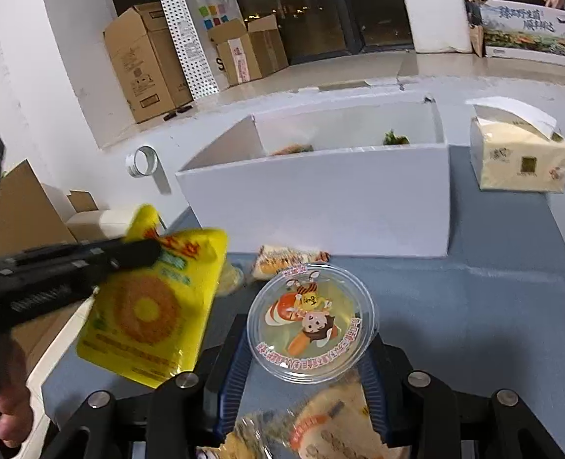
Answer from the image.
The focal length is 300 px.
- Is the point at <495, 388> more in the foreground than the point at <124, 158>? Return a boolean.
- true
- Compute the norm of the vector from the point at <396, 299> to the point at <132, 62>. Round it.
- 40 inches
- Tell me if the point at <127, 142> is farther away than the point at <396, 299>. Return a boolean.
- true
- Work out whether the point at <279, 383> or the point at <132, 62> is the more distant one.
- the point at <132, 62>
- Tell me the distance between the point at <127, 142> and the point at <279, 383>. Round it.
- 32 inches
